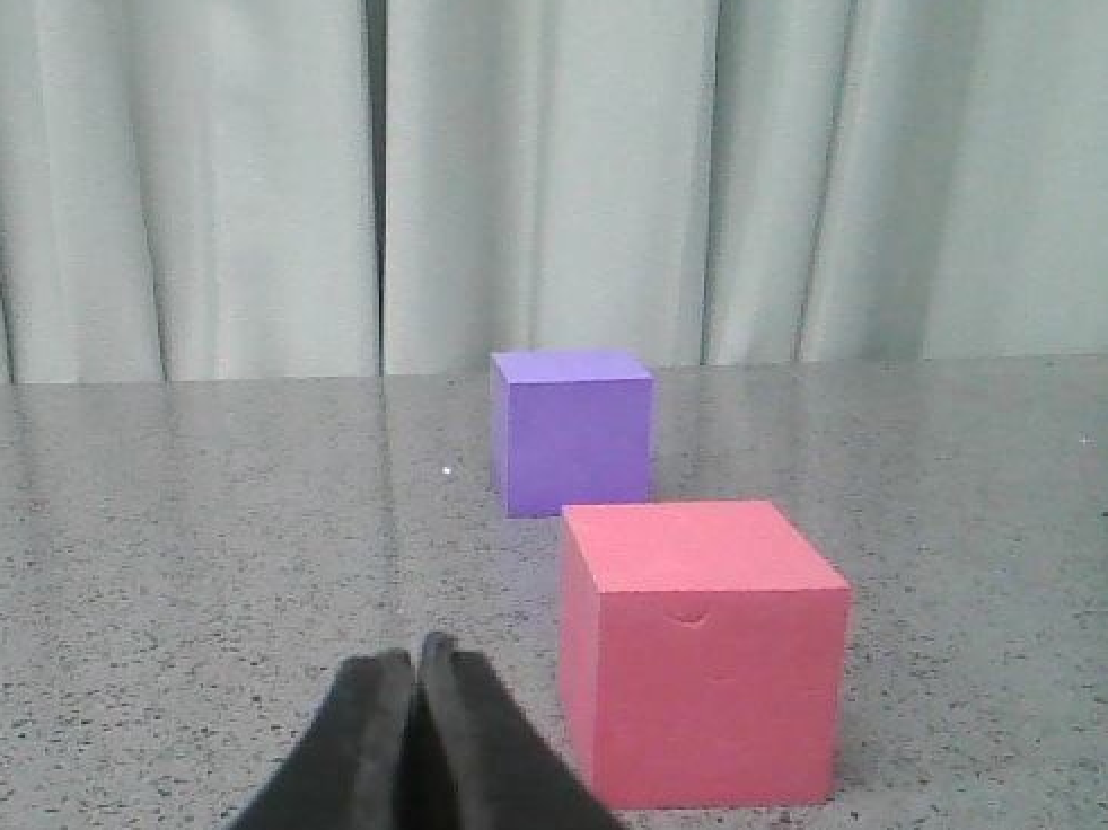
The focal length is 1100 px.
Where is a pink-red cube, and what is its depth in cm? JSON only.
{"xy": [705, 612], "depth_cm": 25.7}
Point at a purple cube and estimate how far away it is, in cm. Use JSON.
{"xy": [569, 409], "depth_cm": 45.7}
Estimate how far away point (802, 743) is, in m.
0.269
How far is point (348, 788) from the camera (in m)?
0.088
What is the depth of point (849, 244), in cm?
70.3
